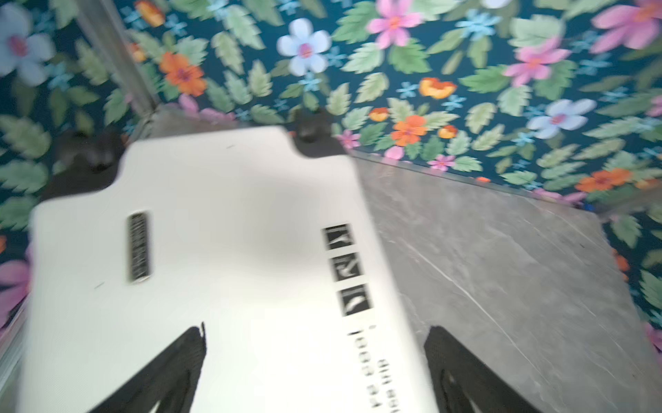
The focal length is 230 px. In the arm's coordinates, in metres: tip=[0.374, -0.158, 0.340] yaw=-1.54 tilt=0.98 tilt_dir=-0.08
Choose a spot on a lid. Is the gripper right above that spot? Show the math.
Lid: at (215, 250)
Spot straight below the gripper: (295, 343)
Gap right in the image ≈ -0.076 m
Gap up in the image ≈ 0.070 m
Image right, in the arm's axes = (cos(yaw), sin(yaw)) = (cos(-1.54), sin(-1.54)) = (0.031, -1.000)
Image up, in the arm's axes = (-sin(yaw), cos(yaw)) = (1.000, 0.031)
Move = gap right × image right + gap up × image up = -0.076 × (0.031, -1.000) + 0.070 × (1.000, 0.031) = (0.068, 0.078) m
Goal = tip + move = (0.374, -0.158) + (0.068, 0.078) = (0.442, -0.080) m
Distance to move = √(0.068² + 0.078²) = 0.103 m
Lined up (within 0.02 m)? 0.103 ≥ 0.02, so no
